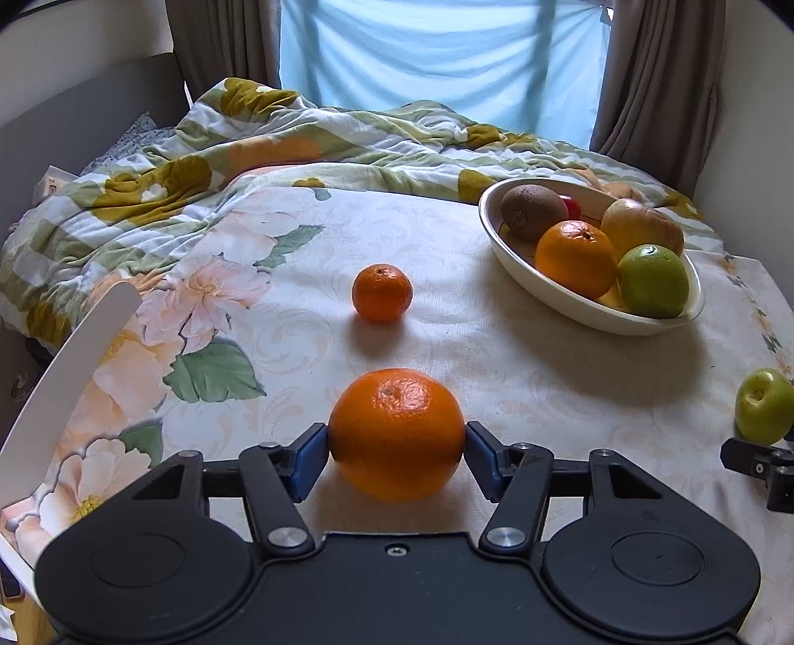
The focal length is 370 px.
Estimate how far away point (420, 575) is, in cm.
5.3
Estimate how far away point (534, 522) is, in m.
0.066
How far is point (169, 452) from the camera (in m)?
0.163
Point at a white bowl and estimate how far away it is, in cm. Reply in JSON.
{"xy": [591, 314], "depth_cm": 20.0}
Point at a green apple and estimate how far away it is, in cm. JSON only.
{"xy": [651, 276], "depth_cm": 19.0}
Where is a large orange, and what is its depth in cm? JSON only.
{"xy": [395, 426], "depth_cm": 12.5}
